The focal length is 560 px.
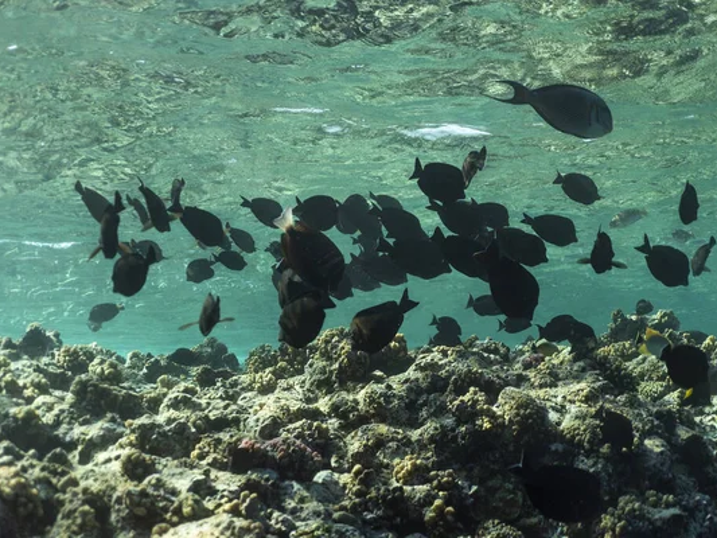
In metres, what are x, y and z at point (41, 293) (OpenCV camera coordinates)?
(-19.88, 1.56, 35.61)

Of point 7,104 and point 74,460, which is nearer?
point 74,460

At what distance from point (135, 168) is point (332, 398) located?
1618 cm

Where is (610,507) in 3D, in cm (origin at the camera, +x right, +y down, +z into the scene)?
(233, 221, 507)

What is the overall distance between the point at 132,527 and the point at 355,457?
180 cm

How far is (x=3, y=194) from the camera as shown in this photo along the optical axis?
20.8 metres

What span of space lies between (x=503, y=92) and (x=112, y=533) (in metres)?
13.9

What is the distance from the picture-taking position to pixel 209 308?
5.50 metres

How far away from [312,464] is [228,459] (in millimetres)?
734

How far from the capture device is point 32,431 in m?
5.61

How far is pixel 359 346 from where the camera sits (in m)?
4.65

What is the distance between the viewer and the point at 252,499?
3.92 metres

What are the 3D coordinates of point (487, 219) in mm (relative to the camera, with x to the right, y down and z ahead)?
(1500, -569, 6415)

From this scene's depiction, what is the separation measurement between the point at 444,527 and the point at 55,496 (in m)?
2.96

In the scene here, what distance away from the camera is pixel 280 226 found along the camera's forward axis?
162 inches

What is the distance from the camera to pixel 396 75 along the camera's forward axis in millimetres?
14203

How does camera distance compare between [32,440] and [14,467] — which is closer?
[14,467]

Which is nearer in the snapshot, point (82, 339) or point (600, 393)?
point (600, 393)

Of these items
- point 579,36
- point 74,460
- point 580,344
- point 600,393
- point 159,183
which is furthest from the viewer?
point 159,183

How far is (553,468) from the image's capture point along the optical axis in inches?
136

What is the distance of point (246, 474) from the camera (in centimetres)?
449

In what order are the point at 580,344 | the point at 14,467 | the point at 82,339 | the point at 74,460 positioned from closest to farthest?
the point at 14,467, the point at 74,460, the point at 580,344, the point at 82,339

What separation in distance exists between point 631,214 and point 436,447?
997cm
